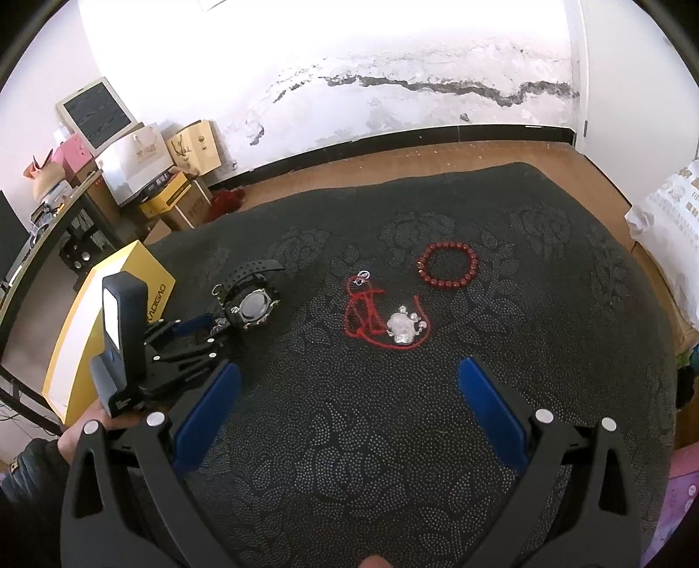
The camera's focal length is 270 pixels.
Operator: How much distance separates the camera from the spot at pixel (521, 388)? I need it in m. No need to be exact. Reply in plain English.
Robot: The distance between the lens and the spot at pixel (521, 388) is 0.18 m.
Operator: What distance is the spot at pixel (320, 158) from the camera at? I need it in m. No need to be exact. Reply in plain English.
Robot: Looking through the camera, the spot at pixel (320, 158) is about 1.52 m away.
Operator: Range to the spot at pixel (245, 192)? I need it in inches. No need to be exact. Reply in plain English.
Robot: From where the picture was taken, the spot at pixel (245, 192) is about 64 in away.
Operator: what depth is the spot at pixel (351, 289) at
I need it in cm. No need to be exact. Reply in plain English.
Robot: The spot at pixel (351, 289) is at a depth of 29 cm.
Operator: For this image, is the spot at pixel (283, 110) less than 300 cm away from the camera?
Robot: Yes.
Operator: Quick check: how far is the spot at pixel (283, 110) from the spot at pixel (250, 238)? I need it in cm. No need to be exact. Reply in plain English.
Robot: distance from the spot at pixel (283, 110) to the spot at pixel (250, 238) is roughly 130 cm
